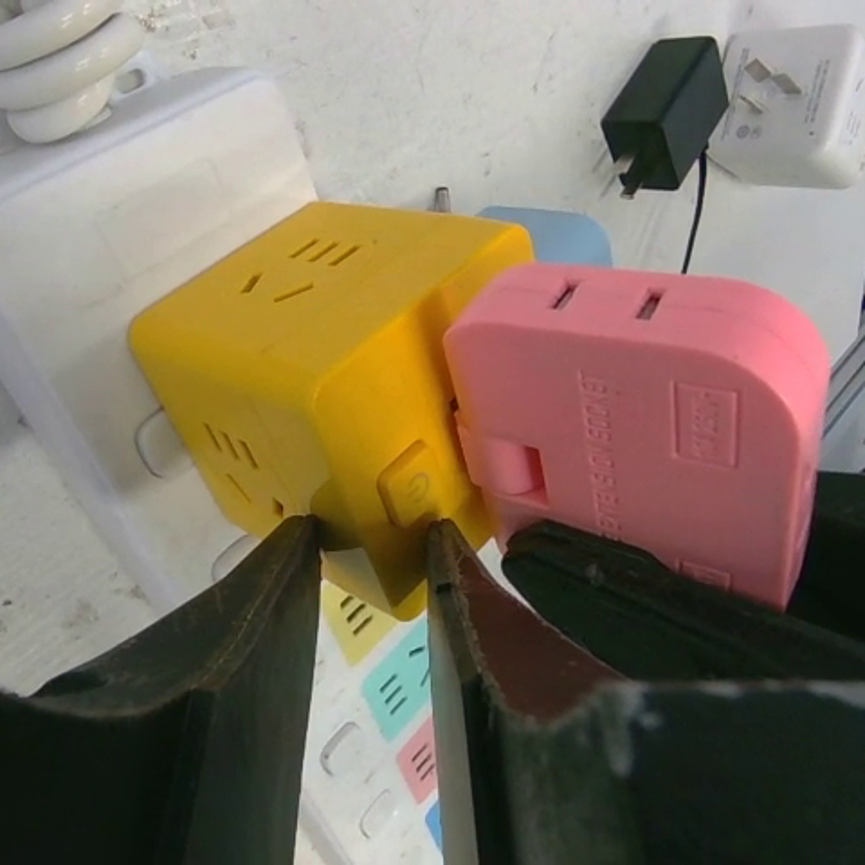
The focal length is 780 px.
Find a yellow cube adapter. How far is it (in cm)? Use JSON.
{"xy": [285, 350], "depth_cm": 12.8}
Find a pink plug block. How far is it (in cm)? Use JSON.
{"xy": [640, 379], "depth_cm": 10.8}
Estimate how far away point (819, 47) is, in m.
0.33
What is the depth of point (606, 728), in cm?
3.3
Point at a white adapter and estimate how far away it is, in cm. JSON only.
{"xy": [795, 139], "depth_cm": 33.6}
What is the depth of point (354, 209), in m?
0.16
